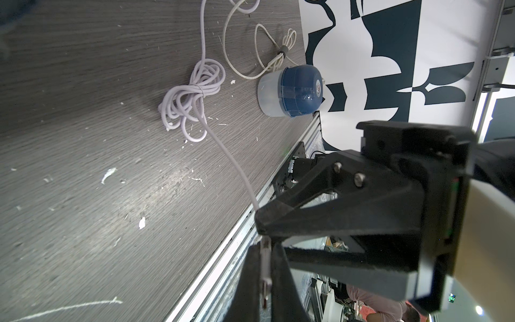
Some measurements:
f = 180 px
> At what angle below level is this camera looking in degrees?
34
